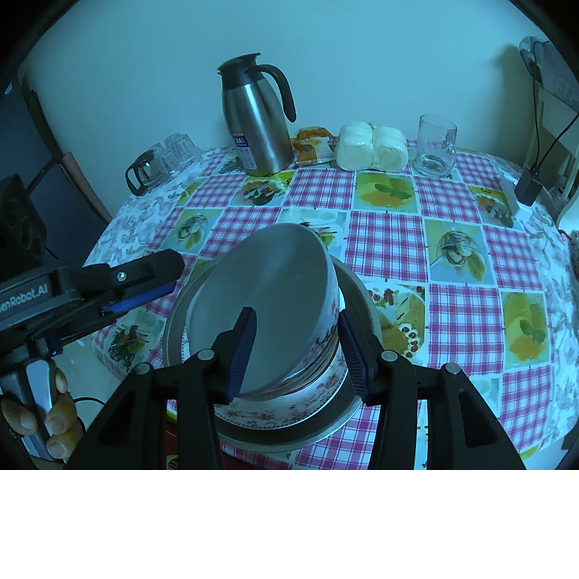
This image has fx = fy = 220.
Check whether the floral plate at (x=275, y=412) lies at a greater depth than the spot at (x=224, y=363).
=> Yes.
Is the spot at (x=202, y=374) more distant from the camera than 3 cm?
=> Yes.
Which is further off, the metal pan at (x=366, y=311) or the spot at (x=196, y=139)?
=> The spot at (x=196, y=139) lies farther out.
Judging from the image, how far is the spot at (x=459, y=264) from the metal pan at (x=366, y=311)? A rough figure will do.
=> My estimate is 18 cm.
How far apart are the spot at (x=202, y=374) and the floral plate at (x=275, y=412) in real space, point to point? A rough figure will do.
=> Estimated: 15 cm.
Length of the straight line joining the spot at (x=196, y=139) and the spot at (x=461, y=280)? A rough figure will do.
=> Looks like 83 cm.
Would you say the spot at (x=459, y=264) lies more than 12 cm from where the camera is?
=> Yes.
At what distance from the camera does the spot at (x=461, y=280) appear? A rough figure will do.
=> Around 24 cm.
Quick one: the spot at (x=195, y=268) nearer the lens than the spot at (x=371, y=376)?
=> No.
